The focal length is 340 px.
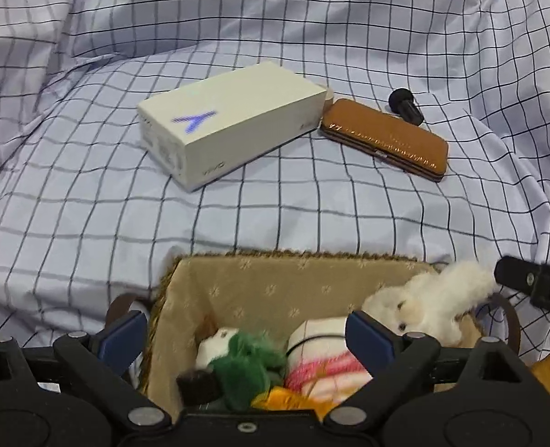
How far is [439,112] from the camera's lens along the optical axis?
0.443 meters

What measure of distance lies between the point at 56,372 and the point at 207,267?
0.185 m

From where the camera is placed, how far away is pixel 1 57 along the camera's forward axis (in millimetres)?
280

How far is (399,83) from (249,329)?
1.448 ft

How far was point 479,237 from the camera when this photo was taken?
314mm

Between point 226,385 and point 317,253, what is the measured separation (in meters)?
0.127

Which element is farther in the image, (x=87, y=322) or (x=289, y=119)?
(x=289, y=119)

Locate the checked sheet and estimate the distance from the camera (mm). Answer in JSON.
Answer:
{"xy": [291, 221], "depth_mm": 288}

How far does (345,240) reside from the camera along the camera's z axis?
285 mm

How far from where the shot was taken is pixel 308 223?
0.289 metres

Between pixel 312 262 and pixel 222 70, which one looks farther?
pixel 222 70

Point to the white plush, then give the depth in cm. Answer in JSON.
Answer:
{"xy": [429, 298], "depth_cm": 23.7}

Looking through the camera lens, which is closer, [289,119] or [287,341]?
[287,341]

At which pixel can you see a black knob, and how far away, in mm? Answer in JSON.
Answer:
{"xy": [405, 105], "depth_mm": 420}

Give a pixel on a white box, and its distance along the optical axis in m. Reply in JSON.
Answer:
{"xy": [231, 138], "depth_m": 0.295}

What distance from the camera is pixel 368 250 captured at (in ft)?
0.936

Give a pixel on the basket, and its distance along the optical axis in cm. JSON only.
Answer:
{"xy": [172, 303], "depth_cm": 22.1}

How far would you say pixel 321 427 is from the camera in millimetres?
57

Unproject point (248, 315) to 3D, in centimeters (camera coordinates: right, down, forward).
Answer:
(-2.2, 7.7, 27.9)

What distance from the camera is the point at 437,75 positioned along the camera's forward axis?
1.570 ft

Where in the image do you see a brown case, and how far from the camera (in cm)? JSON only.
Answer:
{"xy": [388, 138], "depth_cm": 36.3}

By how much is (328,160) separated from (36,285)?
30.6 cm

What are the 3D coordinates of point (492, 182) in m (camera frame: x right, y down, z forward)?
(0.266, -0.052, 0.354)
